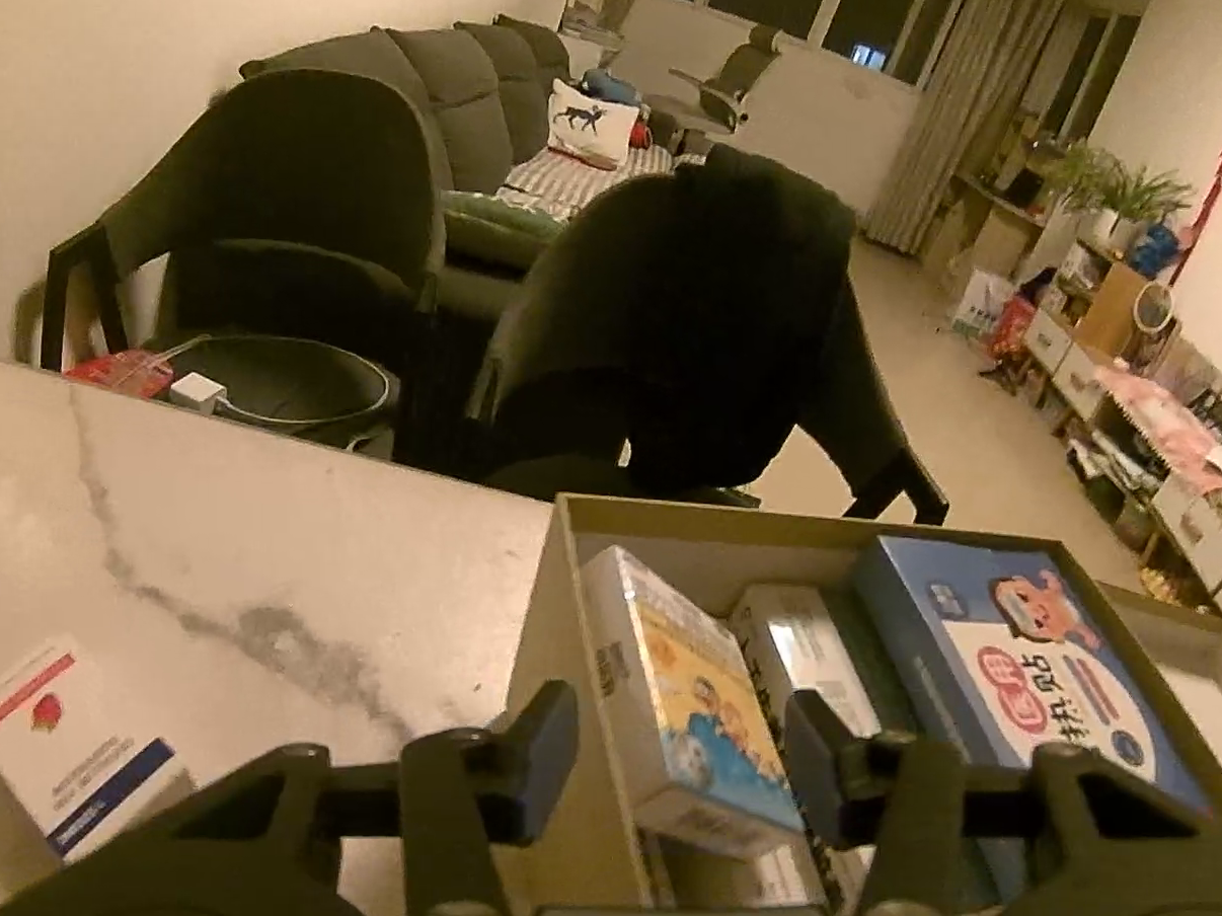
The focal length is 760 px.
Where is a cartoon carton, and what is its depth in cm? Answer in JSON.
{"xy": [689, 709], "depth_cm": 18.7}
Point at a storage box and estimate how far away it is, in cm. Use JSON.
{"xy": [578, 628], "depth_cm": 19.7}
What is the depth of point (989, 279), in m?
3.556
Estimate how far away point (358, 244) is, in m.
0.931
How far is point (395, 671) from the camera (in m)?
0.294
